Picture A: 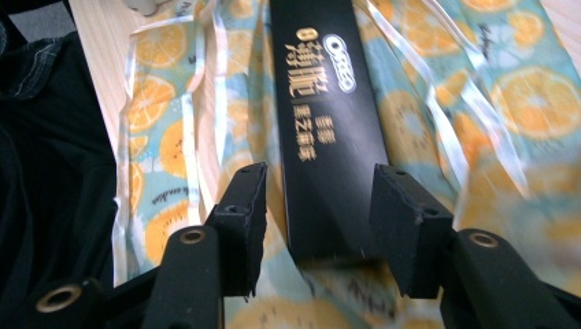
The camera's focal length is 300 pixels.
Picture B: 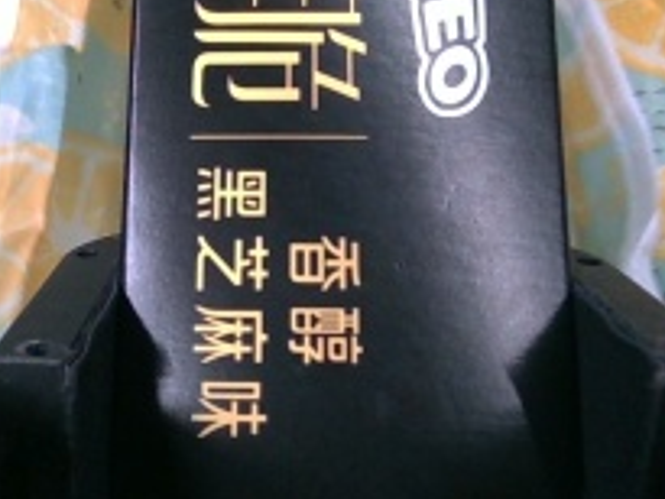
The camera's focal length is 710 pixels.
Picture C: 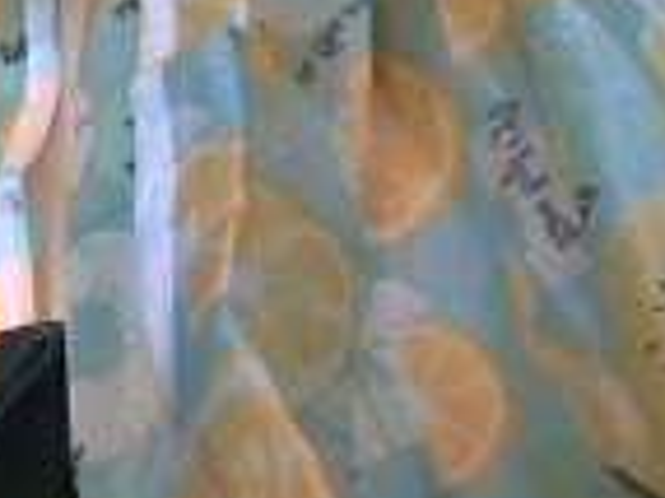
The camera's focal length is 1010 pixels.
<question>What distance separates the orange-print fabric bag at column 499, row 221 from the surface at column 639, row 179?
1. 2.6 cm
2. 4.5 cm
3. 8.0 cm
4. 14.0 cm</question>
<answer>2</answer>
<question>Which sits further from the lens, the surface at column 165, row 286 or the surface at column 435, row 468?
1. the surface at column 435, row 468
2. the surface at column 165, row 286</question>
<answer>1</answer>
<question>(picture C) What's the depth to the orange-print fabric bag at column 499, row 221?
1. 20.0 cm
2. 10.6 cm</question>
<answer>1</answer>
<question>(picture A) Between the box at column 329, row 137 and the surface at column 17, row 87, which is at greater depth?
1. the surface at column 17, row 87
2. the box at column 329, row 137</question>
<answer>1</answer>
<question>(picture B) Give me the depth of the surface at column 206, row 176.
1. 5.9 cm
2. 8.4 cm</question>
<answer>2</answer>
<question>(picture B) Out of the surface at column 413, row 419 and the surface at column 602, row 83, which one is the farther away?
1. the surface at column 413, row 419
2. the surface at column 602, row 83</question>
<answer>2</answer>
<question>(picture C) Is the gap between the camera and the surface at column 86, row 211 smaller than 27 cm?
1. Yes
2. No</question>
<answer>1</answer>
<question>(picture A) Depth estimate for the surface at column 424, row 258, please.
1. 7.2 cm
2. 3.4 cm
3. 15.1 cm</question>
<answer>1</answer>
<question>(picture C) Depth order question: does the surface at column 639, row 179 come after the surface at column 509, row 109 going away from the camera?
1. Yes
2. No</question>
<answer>2</answer>
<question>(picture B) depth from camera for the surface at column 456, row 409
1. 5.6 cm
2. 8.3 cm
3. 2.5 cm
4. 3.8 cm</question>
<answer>2</answer>
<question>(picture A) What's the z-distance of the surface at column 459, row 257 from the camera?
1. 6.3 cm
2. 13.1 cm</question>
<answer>1</answer>
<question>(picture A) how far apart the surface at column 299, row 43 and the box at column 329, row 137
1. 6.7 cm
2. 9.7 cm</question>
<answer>1</answer>
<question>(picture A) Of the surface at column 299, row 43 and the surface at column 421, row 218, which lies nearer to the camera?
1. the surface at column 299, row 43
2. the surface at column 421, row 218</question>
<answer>2</answer>
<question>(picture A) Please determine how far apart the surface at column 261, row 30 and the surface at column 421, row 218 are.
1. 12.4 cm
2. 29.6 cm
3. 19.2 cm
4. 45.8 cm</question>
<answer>3</answer>
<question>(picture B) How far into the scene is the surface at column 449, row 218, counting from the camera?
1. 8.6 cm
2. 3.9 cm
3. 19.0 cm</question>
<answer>1</answer>
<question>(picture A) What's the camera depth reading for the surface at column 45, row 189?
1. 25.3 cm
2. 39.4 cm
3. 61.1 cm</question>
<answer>1</answer>
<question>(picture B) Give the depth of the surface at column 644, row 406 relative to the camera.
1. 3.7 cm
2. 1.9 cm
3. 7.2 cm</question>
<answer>3</answer>
